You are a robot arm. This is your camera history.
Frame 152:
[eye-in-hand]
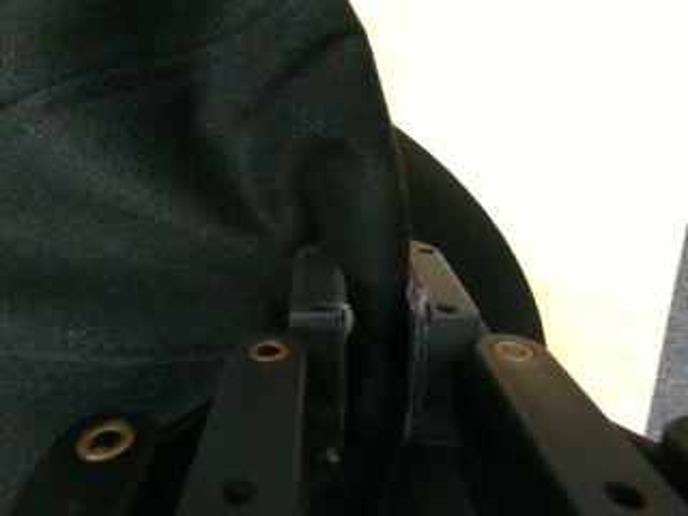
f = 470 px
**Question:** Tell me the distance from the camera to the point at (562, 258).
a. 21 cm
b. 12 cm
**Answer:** a.

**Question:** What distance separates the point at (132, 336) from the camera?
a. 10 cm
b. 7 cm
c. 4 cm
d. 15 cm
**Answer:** d.

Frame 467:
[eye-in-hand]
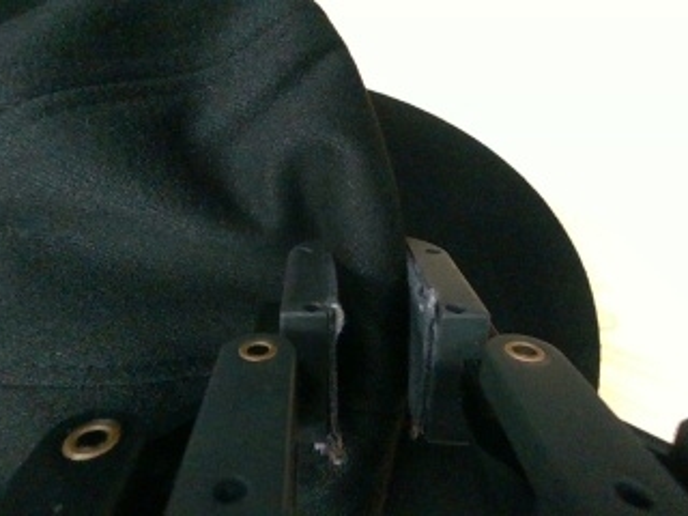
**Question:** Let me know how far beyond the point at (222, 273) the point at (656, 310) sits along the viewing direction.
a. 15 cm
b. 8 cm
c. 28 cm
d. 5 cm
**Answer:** a.

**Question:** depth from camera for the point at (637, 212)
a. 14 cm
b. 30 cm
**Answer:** b.

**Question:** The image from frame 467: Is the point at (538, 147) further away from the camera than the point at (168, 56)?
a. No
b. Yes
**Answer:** b.

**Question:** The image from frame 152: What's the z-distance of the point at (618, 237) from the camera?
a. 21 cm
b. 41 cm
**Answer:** a.

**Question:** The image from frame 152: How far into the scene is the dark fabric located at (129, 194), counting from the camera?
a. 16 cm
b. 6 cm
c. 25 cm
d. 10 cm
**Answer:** a.

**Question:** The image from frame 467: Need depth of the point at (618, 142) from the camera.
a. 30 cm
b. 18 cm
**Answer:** a.

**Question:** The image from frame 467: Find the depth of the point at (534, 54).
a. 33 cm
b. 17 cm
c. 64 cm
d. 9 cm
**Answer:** a.

